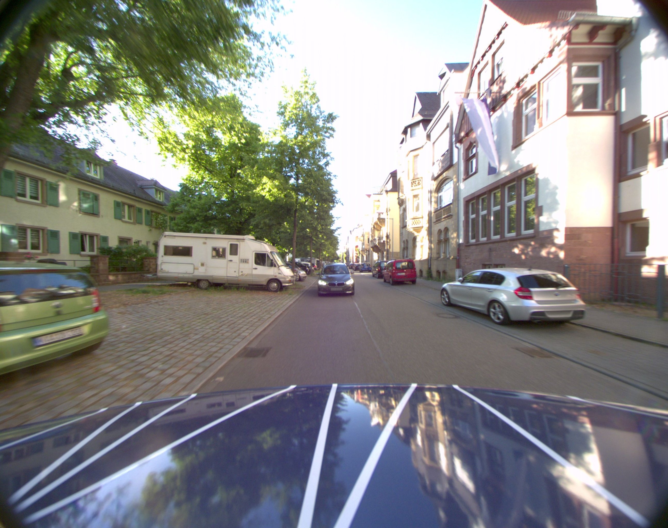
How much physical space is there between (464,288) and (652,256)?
5.51 meters

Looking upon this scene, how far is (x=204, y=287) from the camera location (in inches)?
476

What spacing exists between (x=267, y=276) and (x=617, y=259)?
1360 cm

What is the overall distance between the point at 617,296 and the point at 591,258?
4.92 ft

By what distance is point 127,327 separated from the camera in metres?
5.80

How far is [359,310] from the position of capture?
26.9 feet

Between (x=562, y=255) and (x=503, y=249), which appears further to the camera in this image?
(x=503, y=249)

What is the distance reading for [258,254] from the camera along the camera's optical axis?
12.0 meters

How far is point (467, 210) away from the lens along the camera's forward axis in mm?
13831

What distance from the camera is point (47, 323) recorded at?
2952mm

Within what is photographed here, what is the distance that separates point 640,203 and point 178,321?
557 inches

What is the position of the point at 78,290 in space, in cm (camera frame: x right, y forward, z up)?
(-383, 350, -35)

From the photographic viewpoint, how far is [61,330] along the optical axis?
10.2ft

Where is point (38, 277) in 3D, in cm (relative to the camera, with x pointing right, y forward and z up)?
(-409, 323, -15)

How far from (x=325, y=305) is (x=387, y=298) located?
3.21 meters

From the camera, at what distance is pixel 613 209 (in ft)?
25.8

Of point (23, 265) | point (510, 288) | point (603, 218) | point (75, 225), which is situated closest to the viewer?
point (510, 288)

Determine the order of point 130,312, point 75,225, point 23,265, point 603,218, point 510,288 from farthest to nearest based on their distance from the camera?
point 75,225 > point 23,265 > point 603,218 > point 130,312 > point 510,288

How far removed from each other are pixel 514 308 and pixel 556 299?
0.80 m

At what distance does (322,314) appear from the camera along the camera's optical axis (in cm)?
779

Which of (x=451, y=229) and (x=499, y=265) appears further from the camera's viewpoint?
(x=451, y=229)

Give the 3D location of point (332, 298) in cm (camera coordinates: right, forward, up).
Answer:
(-12, 1140, -154)

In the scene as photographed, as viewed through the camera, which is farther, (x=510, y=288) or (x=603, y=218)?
(x=603, y=218)
